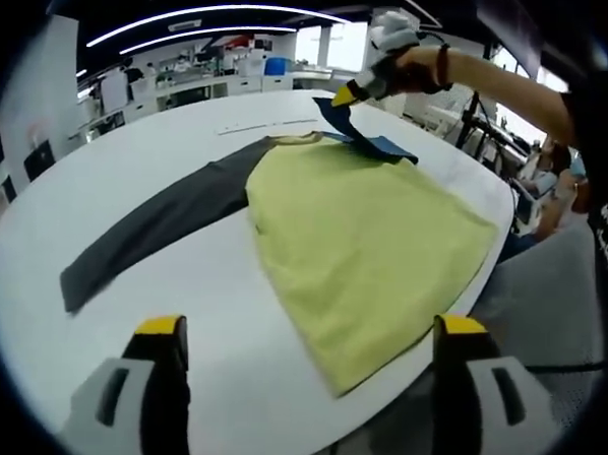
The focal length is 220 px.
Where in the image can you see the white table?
(94,173)

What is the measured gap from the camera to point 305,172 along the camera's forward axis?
0.335 metres

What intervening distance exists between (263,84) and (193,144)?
2.204 meters

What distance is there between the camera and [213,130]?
496 mm

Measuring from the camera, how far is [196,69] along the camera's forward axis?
3.947 meters

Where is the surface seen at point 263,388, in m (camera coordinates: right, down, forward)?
(-0.030, 0.119, 0.124)

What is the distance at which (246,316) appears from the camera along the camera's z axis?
168 millimetres

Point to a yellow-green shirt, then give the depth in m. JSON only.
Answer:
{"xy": [364, 243], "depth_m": 0.236}

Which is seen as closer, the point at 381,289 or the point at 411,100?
the point at 381,289

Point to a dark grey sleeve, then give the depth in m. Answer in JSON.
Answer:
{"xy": [156, 229], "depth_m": 0.227}

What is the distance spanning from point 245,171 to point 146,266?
0.211 m

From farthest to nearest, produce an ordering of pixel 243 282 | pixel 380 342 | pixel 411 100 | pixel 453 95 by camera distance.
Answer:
pixel 411 100 > pixel 453 95 > pixel 243 282 > pixel 380 342

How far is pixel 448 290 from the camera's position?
0.192 m

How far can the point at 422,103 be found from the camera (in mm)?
3927

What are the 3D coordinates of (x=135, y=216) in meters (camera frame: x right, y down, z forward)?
(-0.243, -0.016, 0.239)

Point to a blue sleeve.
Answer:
[364,137]

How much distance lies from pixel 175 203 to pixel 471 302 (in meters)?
0.403

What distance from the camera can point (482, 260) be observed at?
225mm

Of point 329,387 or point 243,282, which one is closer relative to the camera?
point 329,387

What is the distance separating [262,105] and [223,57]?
18.875 feet

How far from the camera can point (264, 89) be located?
2106 mm
